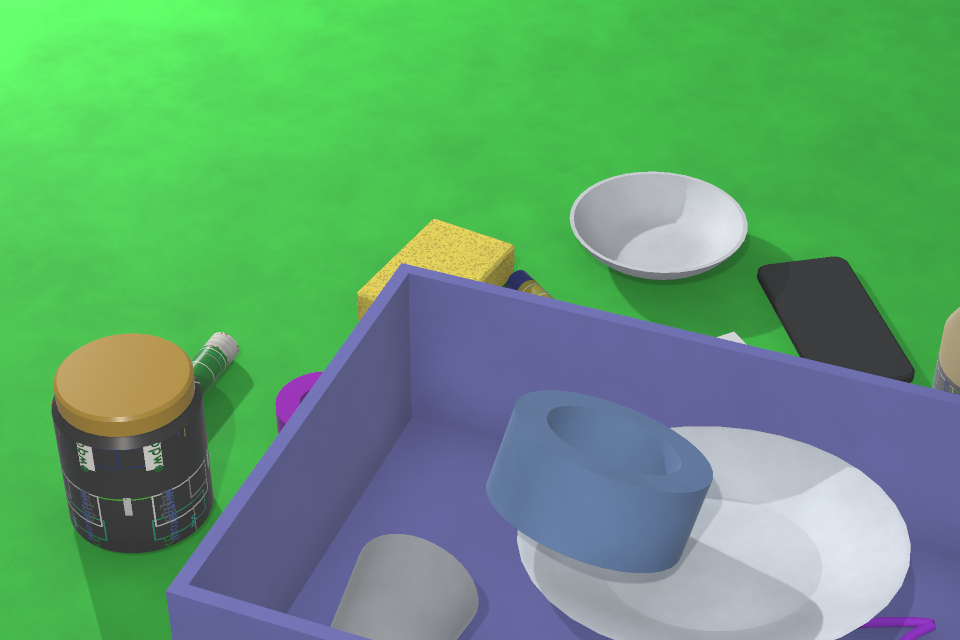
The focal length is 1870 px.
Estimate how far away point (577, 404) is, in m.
1.025
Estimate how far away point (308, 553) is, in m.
1.093
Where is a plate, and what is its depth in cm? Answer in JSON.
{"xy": [750, 553], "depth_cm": 101.7}
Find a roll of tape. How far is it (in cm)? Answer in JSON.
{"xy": [594, 492], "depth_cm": 94.4}
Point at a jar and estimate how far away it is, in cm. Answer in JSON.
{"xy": [132, 443], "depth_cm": 106.6}
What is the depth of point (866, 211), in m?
1.416
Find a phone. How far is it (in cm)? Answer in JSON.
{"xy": [833, 317], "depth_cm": 129.8}
